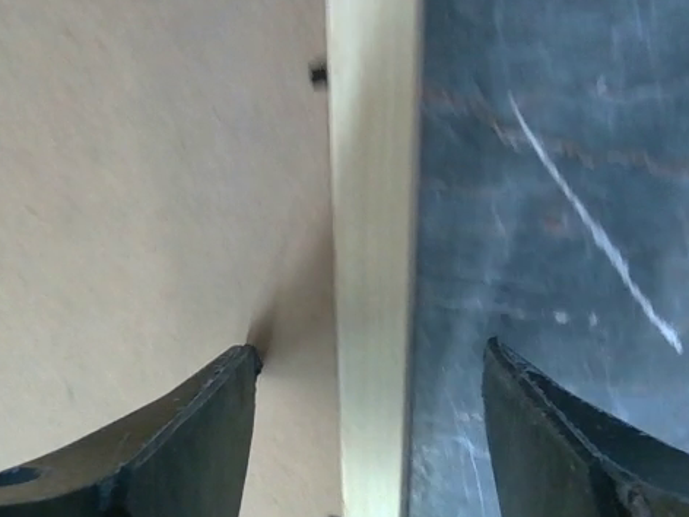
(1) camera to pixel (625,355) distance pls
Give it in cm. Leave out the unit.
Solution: 14.2
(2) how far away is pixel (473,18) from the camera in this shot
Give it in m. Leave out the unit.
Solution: 0.119
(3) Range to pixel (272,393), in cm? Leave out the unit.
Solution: 16.2
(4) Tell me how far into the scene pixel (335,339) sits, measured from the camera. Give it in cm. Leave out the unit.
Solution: 15.1
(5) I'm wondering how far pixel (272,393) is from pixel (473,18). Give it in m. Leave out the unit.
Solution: 0.100
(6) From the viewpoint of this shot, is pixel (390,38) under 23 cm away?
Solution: yep
